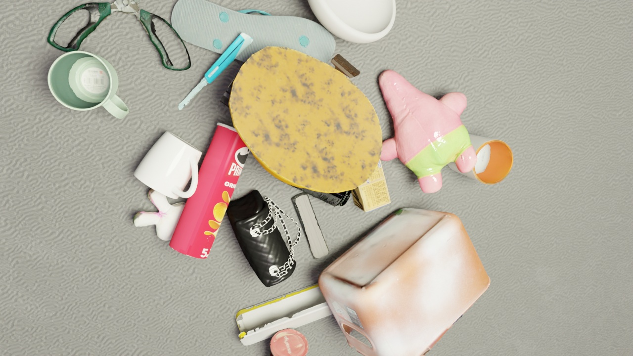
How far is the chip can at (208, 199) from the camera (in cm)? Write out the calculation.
Edges: (236, 131), (186, 255)
Actual span across the line of sight ≈ 22.6 cm
Span in pixels = sqrt((236 - 186)^2 + (255 - 131)^2) = 134 px
Focal length ≈ 450 px
Depth = focal length * actual span / span in pixels = 450 * 22.6 / 134 = 75.9 cm
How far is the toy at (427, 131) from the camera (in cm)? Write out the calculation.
Edges: (382, 71), (472, 169)
Actual span across the line of sight ≈ 24.3 cm
Span in pixels = sqrt((472 - 382)^2 + (169 - 71)^2) = 133 px
Depth = focal length * actual span / span in pixels = 450 * 24.3 / 133 = 82.2 cm
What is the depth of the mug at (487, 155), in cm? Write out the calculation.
Edges: (451, 162), (499, 182)
Actual span across the line of sight ≈ 9.9 cm
Span in pixels = sqrt((499 - 451)^2 + (182 - 162)^2) = 52 px
Depth = focal length * actual span / span in pixels = 450 * 9.9 / 52 = 85.7 cm
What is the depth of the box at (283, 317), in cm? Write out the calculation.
Edges: (238, 335), (327, 305)
Actual span across the line of sight ≈ 18.4 cm
Span in pixels = sqrt((327 - 238)^2 + (335 - 305)^2) = 94 px
Depth = focal length * actual span / span in pixels = 450 * 18.4 / 94 = 88.1 cm
